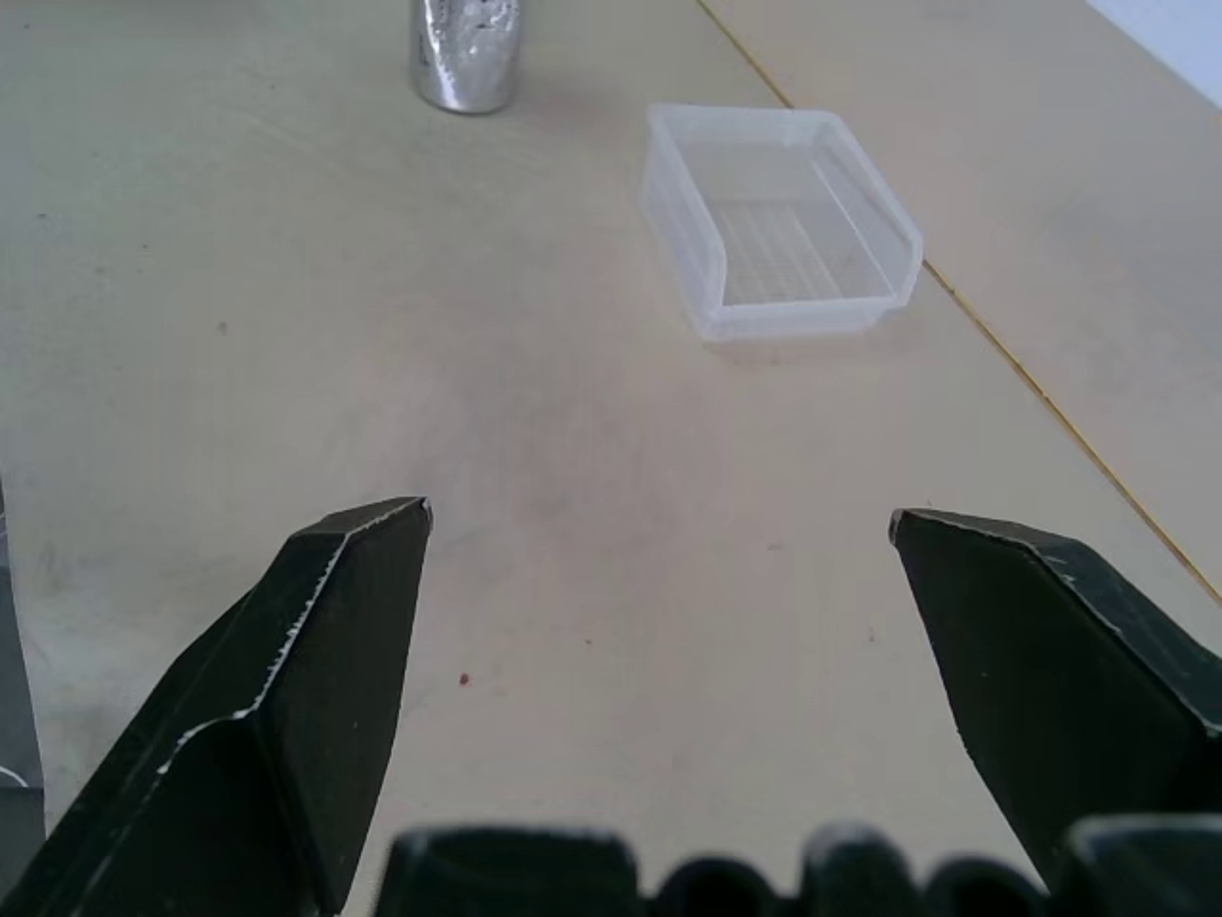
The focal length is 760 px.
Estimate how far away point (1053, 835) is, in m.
0.072
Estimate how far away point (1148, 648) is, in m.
0.063
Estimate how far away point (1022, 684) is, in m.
0.076
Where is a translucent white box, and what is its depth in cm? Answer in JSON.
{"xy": [787, 234], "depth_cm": 35.8}
